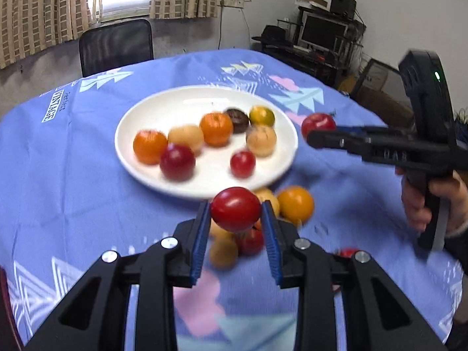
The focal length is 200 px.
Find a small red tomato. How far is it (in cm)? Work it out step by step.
Location: (236, 213)
Edges: (218, 226), (252, 192)
Size in the image = √((252 − 218)² + (226 − 192)²) = 48 px
Actual size ≈ 2.8 cm
Distance from the camera = focal length × actual size / size in the image = 200 × 2.8 / 48 = 11.7 cm
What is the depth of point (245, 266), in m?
0.167
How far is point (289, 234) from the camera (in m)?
0.081
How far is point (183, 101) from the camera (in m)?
0.353
